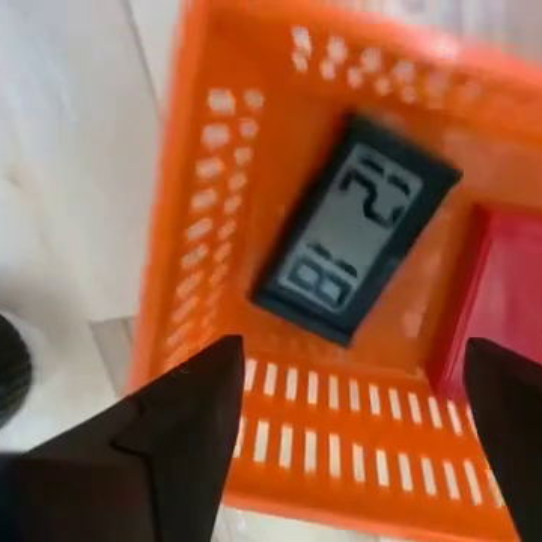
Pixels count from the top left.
Input: The red block at pixel column 520, row 294 is fixed in place; which horizontal direction should the orange tray at pixel column 324, row 437 be shifted to reach it?
Output: right
Input: Down or up in the picture: which way must the red block at pixel column 520, row 294 go to end up at the orange tray at pixel column 324, row 437?
Output: down
